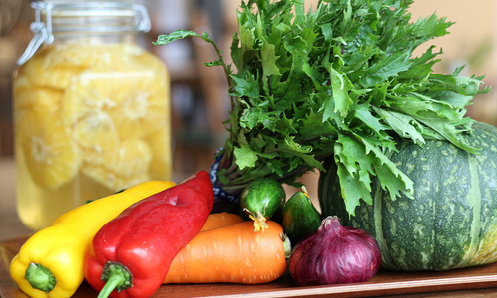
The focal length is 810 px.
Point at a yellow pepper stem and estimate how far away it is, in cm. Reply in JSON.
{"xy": [40, 277], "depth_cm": 58.7}
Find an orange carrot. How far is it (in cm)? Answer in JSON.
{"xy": [232, 256], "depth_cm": 63.9}
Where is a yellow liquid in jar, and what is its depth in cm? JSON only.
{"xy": [88, 127], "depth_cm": 82.3}
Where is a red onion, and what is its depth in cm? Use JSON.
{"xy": [334, 256], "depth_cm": 60.4}
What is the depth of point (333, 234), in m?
0.616
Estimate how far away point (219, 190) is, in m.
0.736
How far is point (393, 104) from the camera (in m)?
0.643
